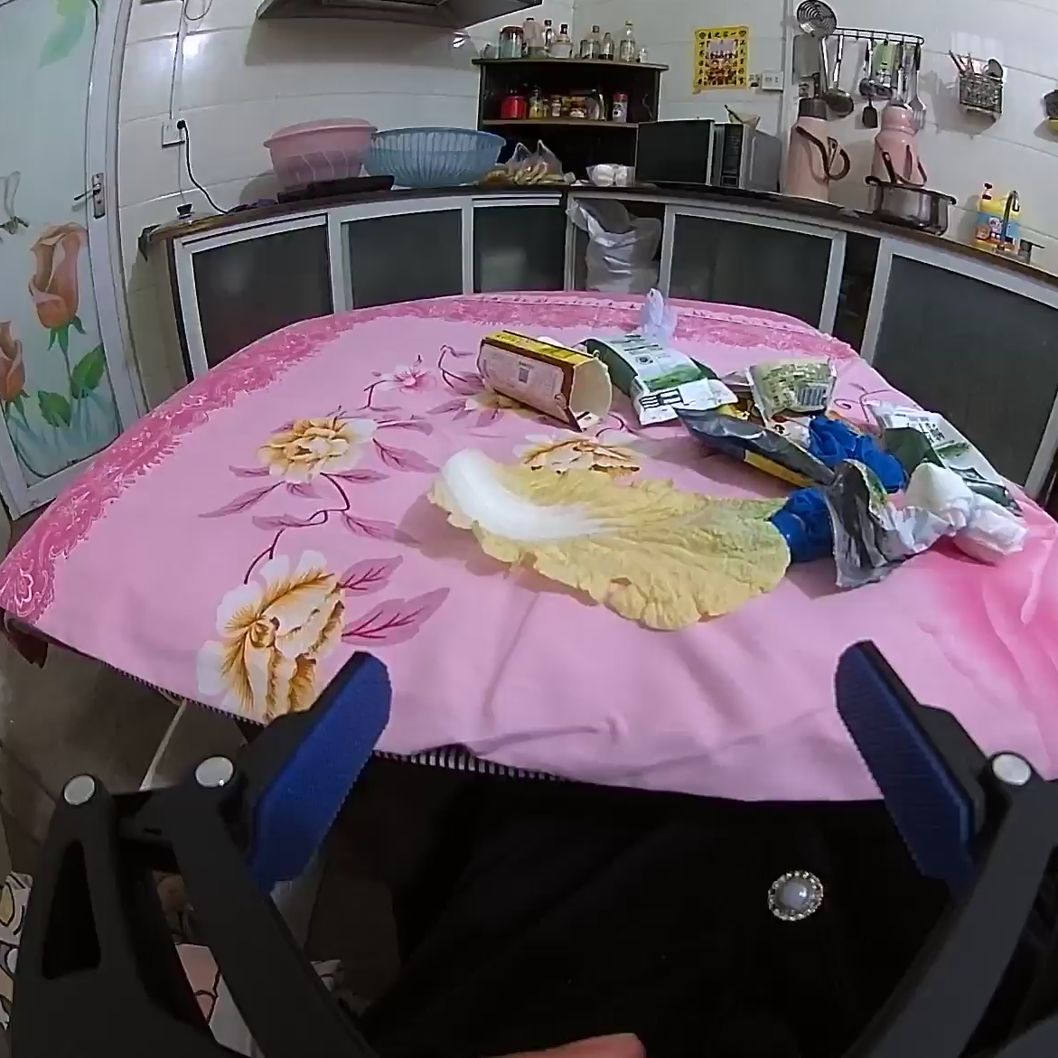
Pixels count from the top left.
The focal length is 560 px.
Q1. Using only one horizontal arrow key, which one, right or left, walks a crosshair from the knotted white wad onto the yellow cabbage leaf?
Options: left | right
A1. left

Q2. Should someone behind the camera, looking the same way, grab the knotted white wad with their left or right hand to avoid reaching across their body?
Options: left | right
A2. right

